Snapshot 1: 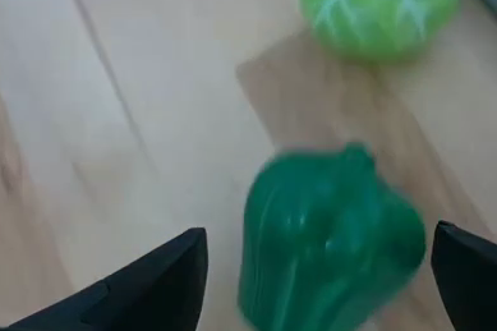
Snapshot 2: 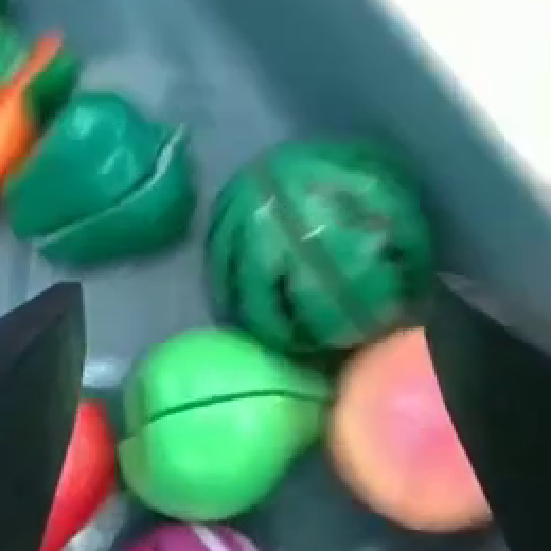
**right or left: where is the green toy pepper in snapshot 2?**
left

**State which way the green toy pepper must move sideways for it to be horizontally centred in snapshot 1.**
left

